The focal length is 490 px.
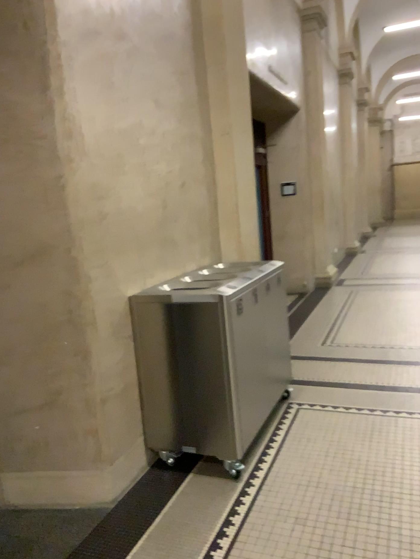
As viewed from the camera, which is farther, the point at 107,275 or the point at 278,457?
the point at 278,457

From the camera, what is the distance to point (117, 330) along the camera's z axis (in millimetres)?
2545

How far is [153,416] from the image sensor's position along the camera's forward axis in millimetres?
2805

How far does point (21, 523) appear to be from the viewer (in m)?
2.40

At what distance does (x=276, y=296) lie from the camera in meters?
3.19

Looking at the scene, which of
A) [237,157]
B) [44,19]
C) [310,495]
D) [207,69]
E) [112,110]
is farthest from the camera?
[237,157]

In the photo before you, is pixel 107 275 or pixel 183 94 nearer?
pixel 107 275

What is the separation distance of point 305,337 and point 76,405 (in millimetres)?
3027

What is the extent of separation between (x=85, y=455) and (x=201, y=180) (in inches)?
82.8

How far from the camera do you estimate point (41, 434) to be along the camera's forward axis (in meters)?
2.45

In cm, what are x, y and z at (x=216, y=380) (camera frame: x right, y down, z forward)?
(4, 52, 253)

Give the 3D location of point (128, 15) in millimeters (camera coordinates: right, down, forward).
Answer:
(-455, -1477, 2711)

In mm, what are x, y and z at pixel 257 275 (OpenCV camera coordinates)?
(285, -21, 2901)

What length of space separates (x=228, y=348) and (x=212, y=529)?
838 mm

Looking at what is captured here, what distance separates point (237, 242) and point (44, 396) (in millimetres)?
2135

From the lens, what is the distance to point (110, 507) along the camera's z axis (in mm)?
2440

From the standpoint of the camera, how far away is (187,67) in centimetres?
346

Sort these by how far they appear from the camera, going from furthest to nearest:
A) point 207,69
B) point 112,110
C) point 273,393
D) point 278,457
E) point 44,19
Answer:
1. point 207,69
2. point 273,393
3. point 278,457
4. point 112,110
5. point 44,19

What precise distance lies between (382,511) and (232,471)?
78cm

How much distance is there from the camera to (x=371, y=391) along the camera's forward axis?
3.56m

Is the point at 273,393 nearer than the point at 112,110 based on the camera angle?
No

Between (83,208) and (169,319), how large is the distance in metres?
0.73

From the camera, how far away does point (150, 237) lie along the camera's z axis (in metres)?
2.92
